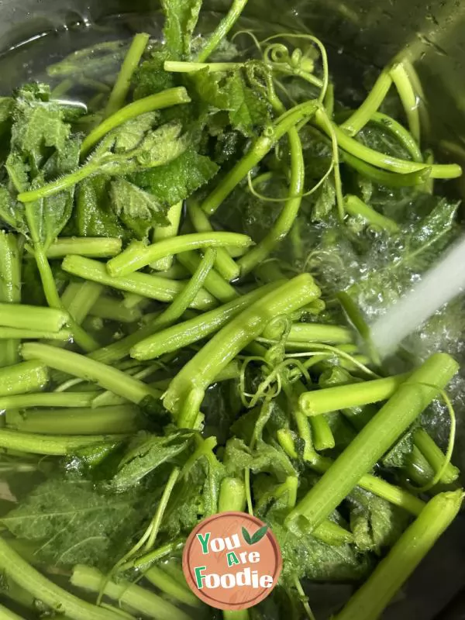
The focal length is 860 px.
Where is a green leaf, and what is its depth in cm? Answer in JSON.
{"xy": [60, 201], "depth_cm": 38.1}
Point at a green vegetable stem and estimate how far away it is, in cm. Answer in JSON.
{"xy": [376, 439], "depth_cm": 35.3}
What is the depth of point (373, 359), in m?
0.397
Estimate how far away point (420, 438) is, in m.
0.378
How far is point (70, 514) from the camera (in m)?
0.361
